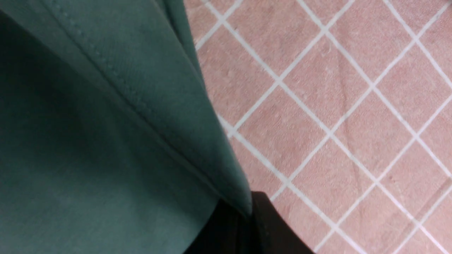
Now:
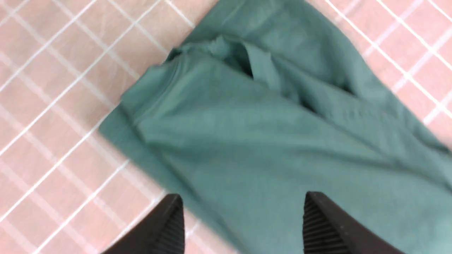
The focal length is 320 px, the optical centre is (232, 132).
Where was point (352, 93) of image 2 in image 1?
out of view
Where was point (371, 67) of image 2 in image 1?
out of view
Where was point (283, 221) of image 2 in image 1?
out of view
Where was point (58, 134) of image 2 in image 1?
out of view
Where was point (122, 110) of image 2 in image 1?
out of view
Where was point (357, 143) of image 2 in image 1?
out of view
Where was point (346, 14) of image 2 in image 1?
out of view
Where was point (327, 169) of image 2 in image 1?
out of view
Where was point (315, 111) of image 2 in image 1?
out of view
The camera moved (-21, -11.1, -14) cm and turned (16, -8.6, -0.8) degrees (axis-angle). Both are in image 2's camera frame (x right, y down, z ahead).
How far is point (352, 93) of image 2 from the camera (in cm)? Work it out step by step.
Match in image 1: out of view, so can't triangulate
Depth by eye ≈ 31.0 cm
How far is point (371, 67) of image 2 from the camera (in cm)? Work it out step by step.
Match in image 1: out of view, so can't triangulate
Depth by eye ≈ 33.3 cm
